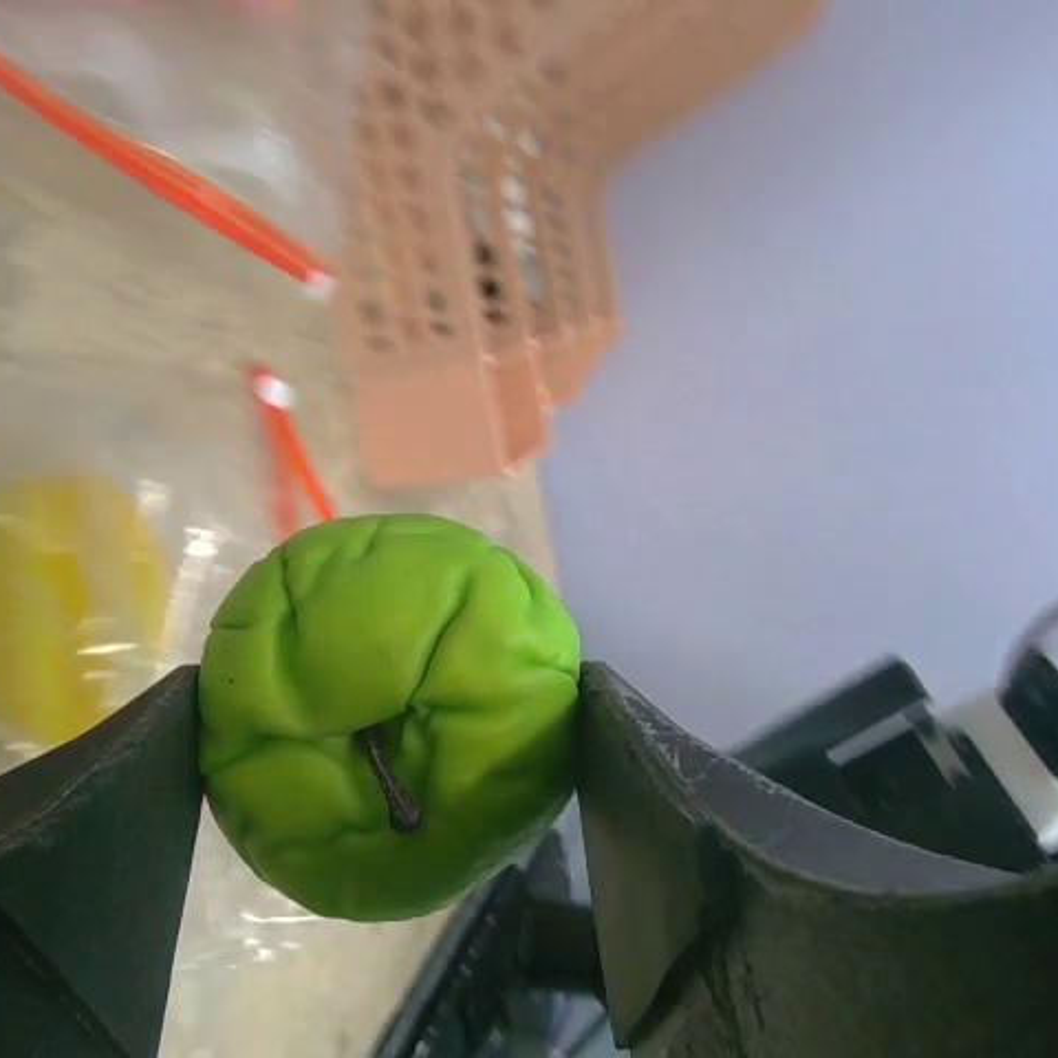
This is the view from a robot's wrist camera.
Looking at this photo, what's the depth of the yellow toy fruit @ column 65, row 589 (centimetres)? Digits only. 26.0
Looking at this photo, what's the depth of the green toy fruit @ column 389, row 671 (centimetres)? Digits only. 12.7
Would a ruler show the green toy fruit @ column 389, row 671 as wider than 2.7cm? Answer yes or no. yes
